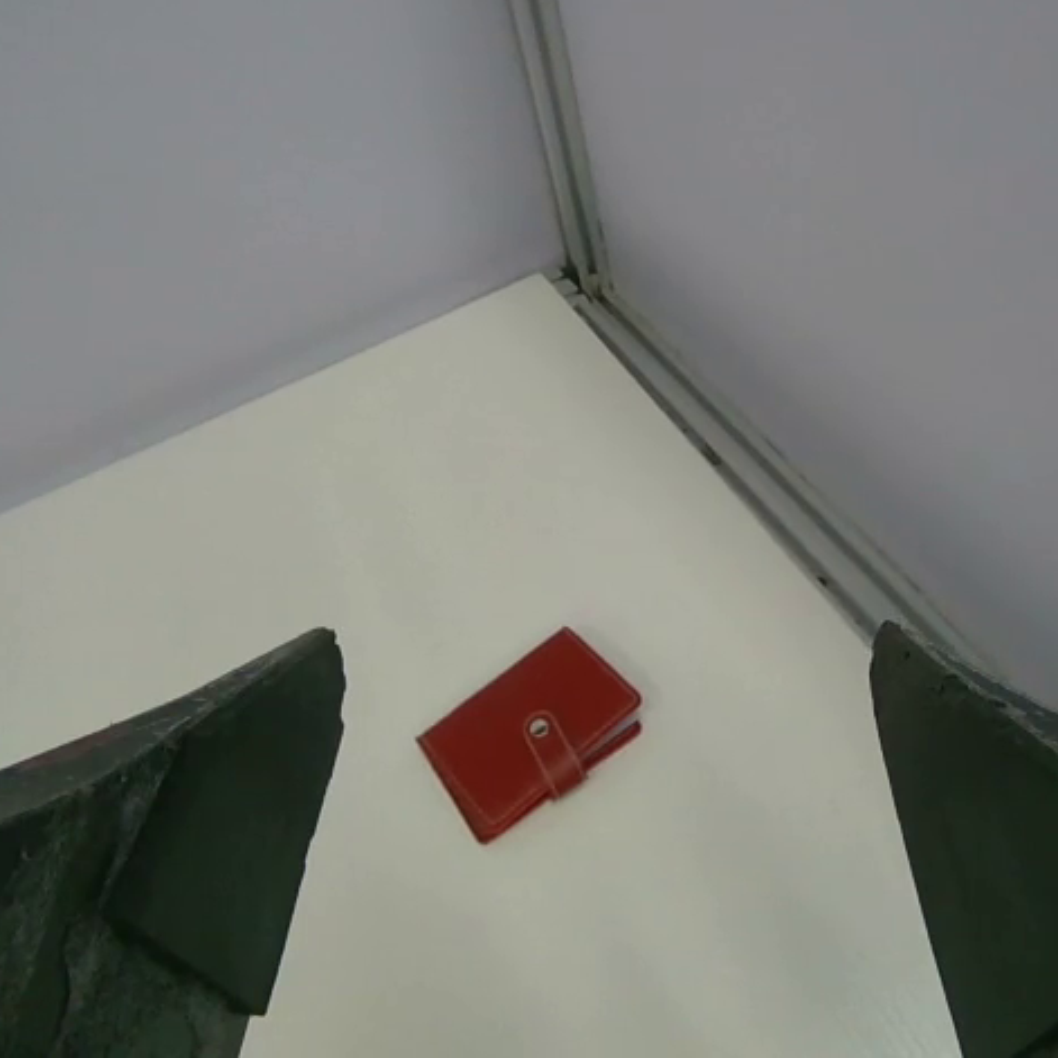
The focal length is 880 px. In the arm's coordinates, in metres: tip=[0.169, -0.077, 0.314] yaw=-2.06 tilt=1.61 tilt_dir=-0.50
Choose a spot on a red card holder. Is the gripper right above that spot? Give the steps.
Red card holder: pixel (531, 737)
Going straight down, the gripper lands at: (739, 1045)
Offset right in the picture ≈ -0.094 m
Offset up in the picture ≈ 0.140 m
Picture right, in the arm's axes = (cos(yaw), sin(yaw)) = (cos(-2.06), sin(-2.06)) = (-0.470, -0.883)
Picture up, in the arm's axes = (-sin(yaw), cos(yaw)) = (0.883, -0.470)
Move = offset right × picture right + offset up × picture up = -0.094 × (-0.470, -0.883) + 0.140 × (0.883, -0.470) = (0.168, 0.017) m
Target = tip + move = (0.169, -0.077) + (0.168, 0.017) = (0.337, -0.060) m
Distance to move = √(0.168² + 0.017²) = 0.169 m
Lined up (within 0.02 m)? 0.169 ≥ 0.02, so no
